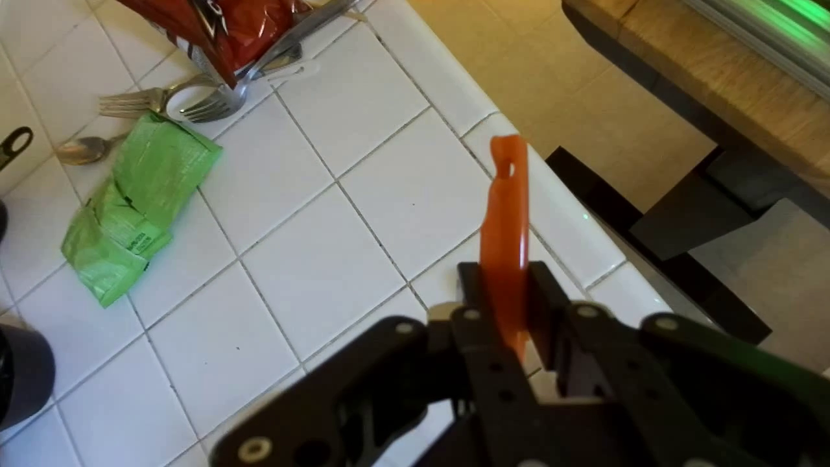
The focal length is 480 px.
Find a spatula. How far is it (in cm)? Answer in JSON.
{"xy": [509, 215], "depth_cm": 15.9}
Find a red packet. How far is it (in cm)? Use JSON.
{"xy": [259, 30], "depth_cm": 43.6}
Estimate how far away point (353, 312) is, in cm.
39.4
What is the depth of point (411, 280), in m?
0.389
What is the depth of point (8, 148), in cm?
47.2
